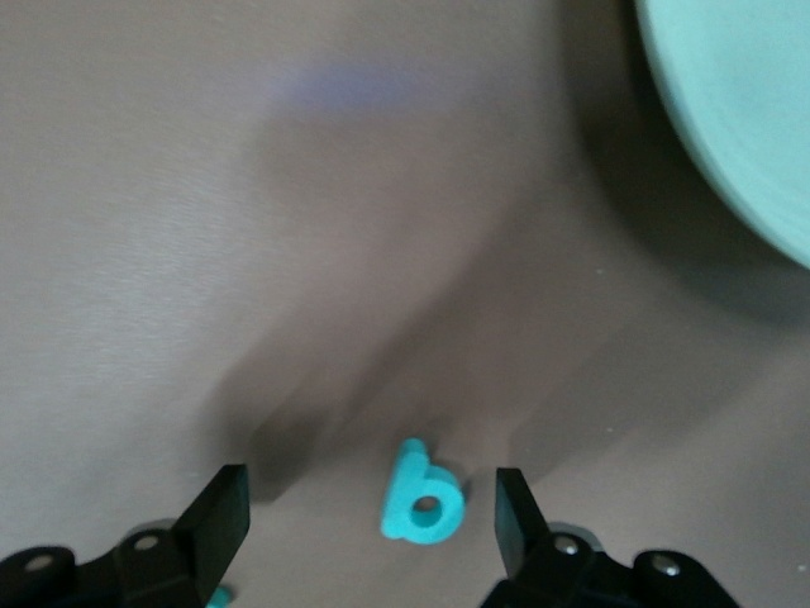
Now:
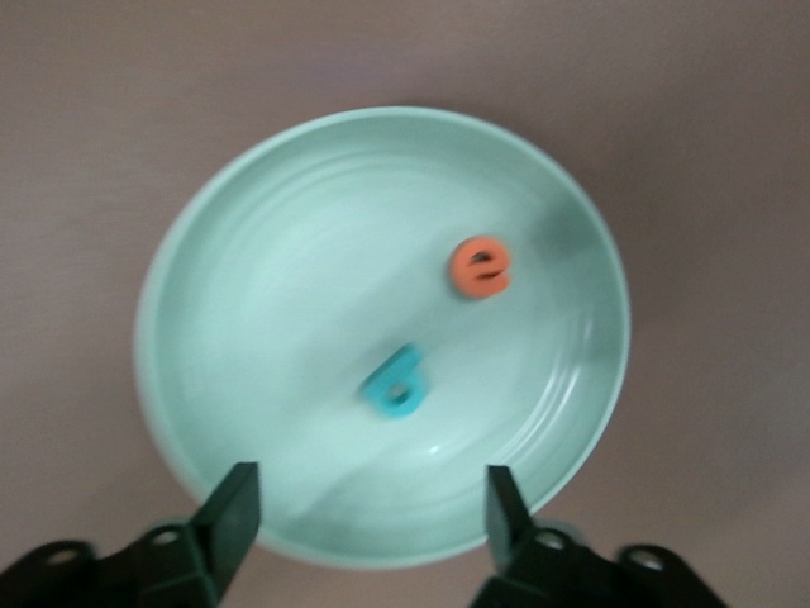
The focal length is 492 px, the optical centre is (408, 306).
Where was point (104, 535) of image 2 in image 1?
[496, 357]
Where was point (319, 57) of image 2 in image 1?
out of view
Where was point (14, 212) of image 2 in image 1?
out of view
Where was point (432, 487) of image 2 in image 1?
out of view
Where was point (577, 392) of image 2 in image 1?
out of view
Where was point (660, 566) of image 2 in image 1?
on the gripper
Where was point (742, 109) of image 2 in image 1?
out of view
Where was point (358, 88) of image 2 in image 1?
out of view
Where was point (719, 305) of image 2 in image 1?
out of view
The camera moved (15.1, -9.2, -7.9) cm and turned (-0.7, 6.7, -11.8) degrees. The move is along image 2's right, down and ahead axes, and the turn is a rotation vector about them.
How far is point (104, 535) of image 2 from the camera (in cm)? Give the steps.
Same point in image 1: (496, 357)
Lens distortion: small
With the camera's turn undone = (496, 357) rotated by (0.7, -6.7, 11.8) degrees = (426, 361)
Parallax in x = 426 - 104 = 322 px
Pixels from centre = 426 - 408 = 18 px
Depth = (focal length · move right - pixels from centre · move ahead) / parallax = (492 · 15.1 - 18 · (-7.9)) / 322 = (7429.2 - (-142.2)) / 322 = 7571.4 / 322 = 23.5 cm
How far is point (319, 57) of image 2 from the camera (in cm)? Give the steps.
Same point in image 1: out of view, so can't triangulate
Depth by eye ≈ 18.9 cm
